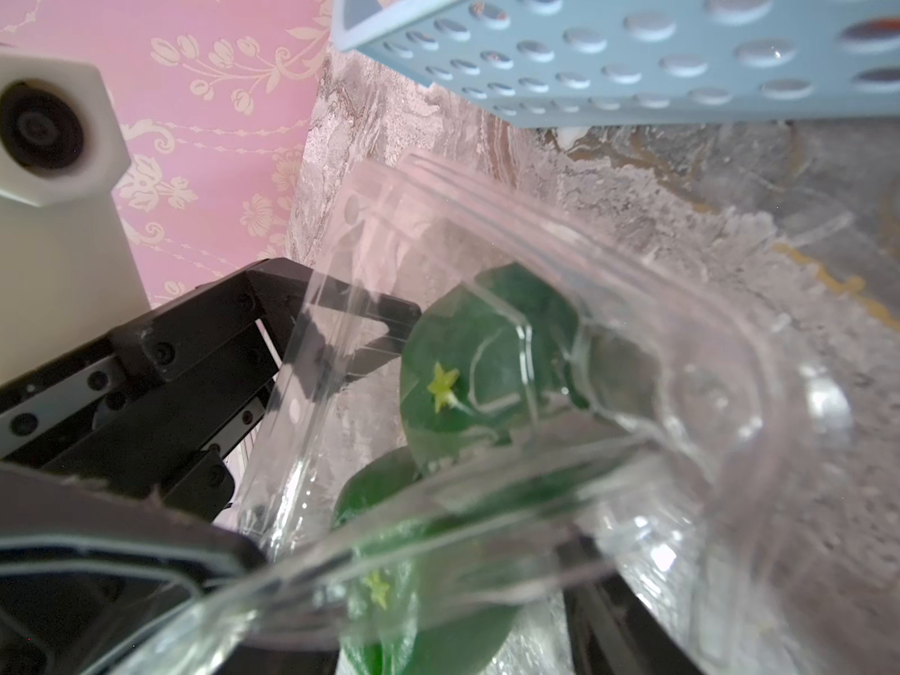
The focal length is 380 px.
In the wrist view, the vertical jog that puts the tool tip in line with the light-blue basket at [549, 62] is 4 inches up.
In this image, the depth of the light-blue basket is roughly 4 inches.
For the fingers to line up with the light-blue basket, the hand should shift 1 inch right.
